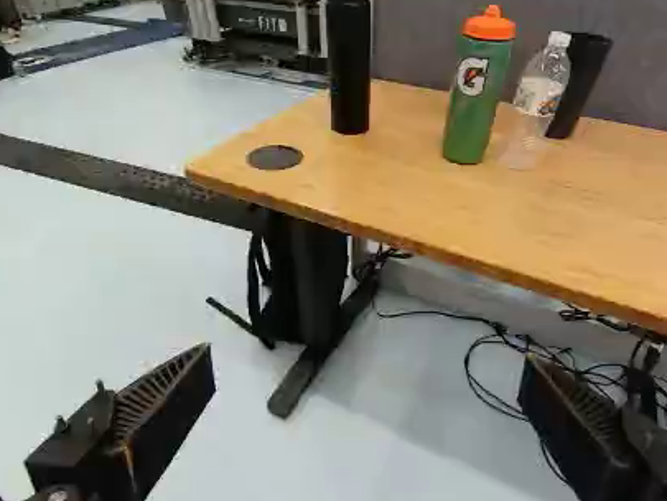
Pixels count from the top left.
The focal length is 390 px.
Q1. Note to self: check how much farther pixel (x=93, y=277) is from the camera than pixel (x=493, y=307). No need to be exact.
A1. 26 cm.

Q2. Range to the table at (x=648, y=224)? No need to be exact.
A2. 50 cm.

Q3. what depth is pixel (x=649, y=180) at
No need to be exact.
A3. 60 cm.

